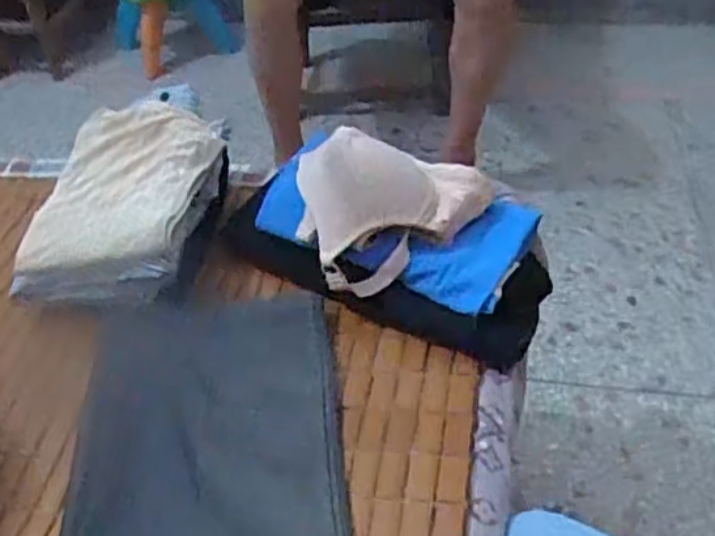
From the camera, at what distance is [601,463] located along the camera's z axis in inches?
44.32

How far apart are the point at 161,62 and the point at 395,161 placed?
66.77 inches

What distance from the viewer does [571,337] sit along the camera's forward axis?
1.29 meters

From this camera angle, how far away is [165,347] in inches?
26.79

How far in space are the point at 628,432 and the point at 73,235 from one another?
836 millimetres

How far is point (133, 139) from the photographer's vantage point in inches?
31.14

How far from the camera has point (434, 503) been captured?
1.847 ft

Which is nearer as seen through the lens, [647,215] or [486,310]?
[486,310]

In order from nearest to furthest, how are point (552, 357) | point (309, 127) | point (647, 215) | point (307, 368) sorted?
point (307, 368), point (552, 357), point (647, 215), point (309, 127)

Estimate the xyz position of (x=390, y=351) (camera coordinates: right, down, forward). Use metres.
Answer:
(0.028, 0.071, 0.683)

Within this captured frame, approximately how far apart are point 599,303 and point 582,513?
394 mm

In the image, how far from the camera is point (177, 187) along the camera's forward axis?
0.75 metres

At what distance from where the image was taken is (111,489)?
23.59 inches

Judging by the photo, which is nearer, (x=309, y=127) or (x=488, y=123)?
(x=488, y=123)

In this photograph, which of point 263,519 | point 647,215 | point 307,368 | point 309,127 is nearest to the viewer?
point 263,519

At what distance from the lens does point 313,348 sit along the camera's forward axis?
67.3cm

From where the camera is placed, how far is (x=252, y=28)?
69.97 inches

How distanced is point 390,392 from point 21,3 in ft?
5.82

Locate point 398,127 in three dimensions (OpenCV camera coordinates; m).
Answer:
(0.103, -0.358, 2.016)

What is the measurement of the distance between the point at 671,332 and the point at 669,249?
210 mm

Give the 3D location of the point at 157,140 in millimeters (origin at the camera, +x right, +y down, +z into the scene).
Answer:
(-202, -129, 785)

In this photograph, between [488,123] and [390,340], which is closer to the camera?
[390,340]

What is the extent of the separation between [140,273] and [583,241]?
97.5 cm
